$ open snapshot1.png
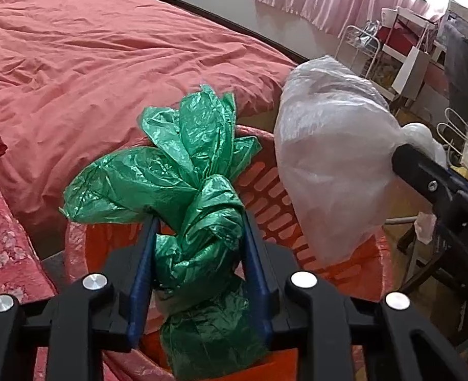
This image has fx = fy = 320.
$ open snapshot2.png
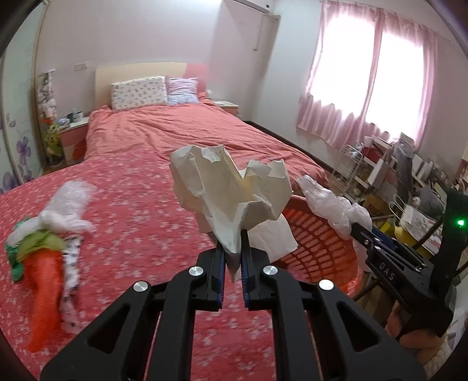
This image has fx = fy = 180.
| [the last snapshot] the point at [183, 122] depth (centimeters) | 146.3 |
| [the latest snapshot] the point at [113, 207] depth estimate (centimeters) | 27.4 |
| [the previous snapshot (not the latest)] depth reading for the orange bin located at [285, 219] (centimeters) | 38.6 |
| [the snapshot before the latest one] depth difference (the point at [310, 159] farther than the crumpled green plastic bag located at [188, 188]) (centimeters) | 3.2 |
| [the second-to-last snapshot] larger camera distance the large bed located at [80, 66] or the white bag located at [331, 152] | large bed |
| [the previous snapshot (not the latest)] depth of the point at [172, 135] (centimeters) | 13.9 |
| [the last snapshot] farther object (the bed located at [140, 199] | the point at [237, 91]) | point at [237, 91] |
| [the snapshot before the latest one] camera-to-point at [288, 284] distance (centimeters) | 7.9 |
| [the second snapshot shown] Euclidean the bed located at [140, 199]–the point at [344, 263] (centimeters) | 43.9 |
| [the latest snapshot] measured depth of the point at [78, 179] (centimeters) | 30.4 |
